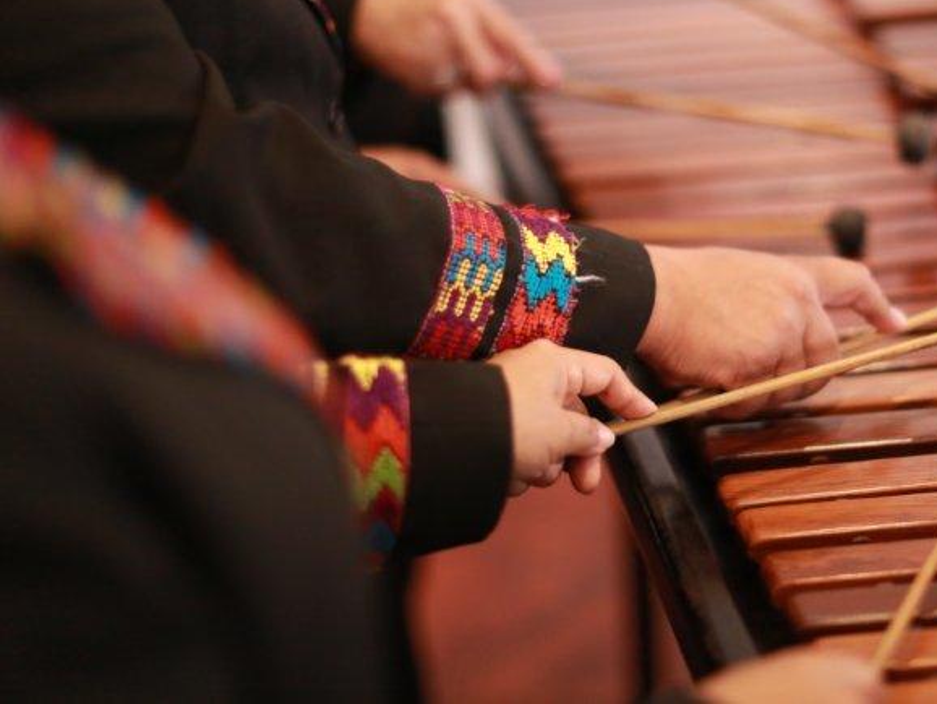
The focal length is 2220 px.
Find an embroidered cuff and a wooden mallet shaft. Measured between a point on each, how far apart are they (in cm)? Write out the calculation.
Embroidered cuff: pixel (372, 437), depth ≈ 120.1 cm
Wooden mallet shaft: pixel (843, 364), depth ≈ 136.6 cm
Difference in the image plane ≈ 27.2 cm
Depth difference = 136.6 − 120.1 = 16.5 cm
Straight-line distance = √(difference in the image plane² + depth difference²) = √(27.2² + 16.5²) = 31.8 cm
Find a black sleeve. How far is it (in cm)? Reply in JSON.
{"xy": [456, 455], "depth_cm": 121.5}
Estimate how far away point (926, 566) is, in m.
1.232
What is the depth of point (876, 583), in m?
1.251
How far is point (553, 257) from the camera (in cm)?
135.0
